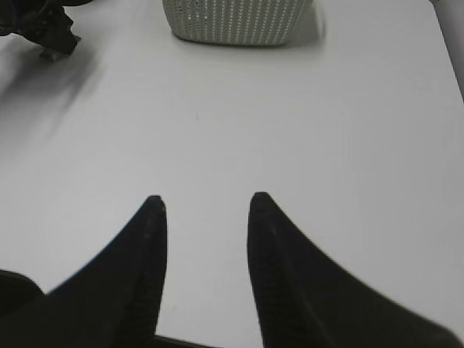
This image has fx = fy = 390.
sideways and up-down fingertip shift to the basket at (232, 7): Right: 3.6cm / up: 2.9cm.
fingers to the basket forward along the approach axis: 40.8cm.
